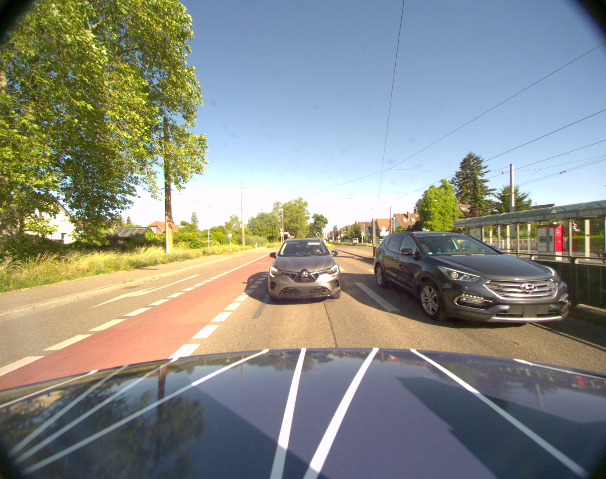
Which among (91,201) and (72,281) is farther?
(91,201)

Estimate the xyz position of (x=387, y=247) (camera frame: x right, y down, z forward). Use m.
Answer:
(2.52, 0.16, 6.39)

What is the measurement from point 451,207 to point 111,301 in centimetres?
4735

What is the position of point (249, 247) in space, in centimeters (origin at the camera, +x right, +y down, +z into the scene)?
(-859, 84, 3345)

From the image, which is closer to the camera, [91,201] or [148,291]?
[148,291]

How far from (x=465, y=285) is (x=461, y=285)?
6 cm

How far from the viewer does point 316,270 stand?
4.90 meters

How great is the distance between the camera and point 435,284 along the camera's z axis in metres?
3.67

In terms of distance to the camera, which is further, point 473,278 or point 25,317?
point 25,317

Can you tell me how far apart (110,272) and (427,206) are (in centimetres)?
4518

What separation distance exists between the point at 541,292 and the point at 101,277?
13.9m

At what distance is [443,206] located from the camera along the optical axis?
40257mm

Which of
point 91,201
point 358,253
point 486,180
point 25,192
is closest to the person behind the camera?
point 25,192

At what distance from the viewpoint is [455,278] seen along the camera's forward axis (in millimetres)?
3460

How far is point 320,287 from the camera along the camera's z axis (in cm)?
454

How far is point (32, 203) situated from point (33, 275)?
107 inches

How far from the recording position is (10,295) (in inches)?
256

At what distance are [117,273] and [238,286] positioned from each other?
702cm

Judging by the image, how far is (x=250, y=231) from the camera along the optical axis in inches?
2403

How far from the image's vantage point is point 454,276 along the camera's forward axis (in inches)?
138

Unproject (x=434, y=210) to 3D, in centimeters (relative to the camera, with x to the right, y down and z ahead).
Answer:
(2365, -565, 3866)

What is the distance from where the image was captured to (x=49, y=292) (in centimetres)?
700

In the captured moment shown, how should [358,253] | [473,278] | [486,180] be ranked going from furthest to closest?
[486,180]
[358,253]
[473,278]
